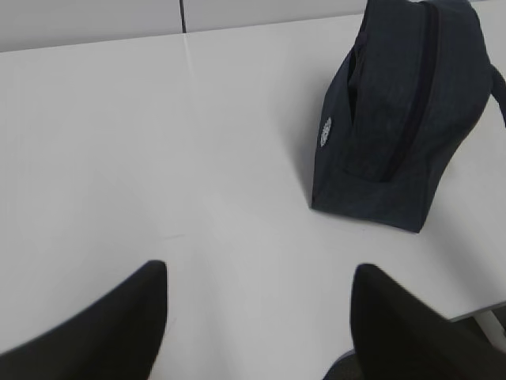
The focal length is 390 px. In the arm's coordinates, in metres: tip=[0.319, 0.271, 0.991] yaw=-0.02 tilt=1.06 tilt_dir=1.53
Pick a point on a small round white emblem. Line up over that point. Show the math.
Small round white emblem: pixel (326, 133)
Spot straight below the gripper: below the image
Gap right in the image ≈ 0.079 m
Gap up in the image ≈ 0.246 m
Image right, in the arm's axes = (cos(yaw), sin(yaw)) = (cos(-0.02), sin(-0.02)) = (1.000, -0.020)
Image up, in the arm's axes = (-sin(yaw), cos(yaw)) = (0.020, 1.000)
Move = gap right × image right + gap up × image up = 0.079 × (1.000, -0.020) + 0.246 × (0.020, 1.000) = (0.084, 0.244) m
New position = tip + move = (0.319, 0.271) + (0.084, 0.244) = (0.403, 0.515) m
Length of the move = √(0.084² + 0.244²) = 0.258 m
Lined up before the move (within 0.02 m)? 0.258 ≥ 0.02, so no
